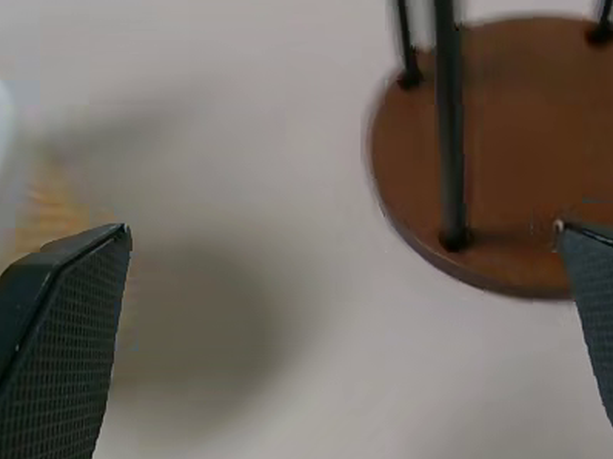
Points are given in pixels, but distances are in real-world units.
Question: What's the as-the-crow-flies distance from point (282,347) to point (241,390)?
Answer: 0.017 m

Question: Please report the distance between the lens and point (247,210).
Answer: 0.208 m

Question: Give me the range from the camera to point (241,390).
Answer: 0.176 m

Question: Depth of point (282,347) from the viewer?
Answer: 0.182 m

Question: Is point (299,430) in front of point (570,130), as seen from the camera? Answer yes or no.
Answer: Yes

